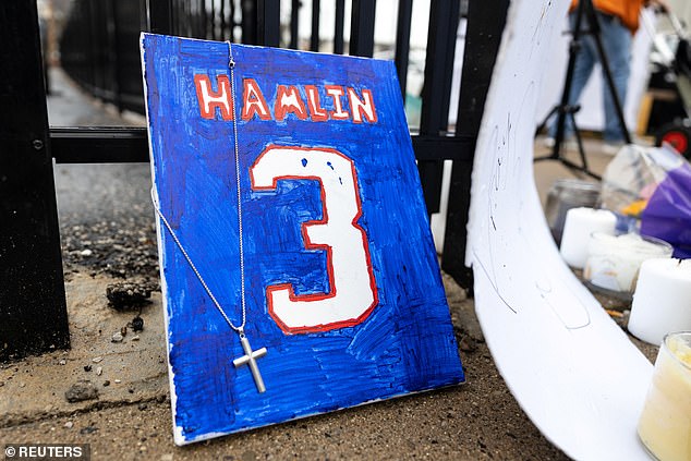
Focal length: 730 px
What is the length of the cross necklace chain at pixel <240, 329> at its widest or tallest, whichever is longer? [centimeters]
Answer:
32
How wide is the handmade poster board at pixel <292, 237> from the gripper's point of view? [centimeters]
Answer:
27
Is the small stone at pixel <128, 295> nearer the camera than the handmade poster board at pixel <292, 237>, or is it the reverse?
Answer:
handmade poster board
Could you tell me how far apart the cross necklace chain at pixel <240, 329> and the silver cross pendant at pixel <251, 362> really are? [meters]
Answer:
0.03
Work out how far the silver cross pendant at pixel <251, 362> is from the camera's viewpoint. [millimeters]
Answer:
658
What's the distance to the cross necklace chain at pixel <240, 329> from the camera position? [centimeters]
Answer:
67
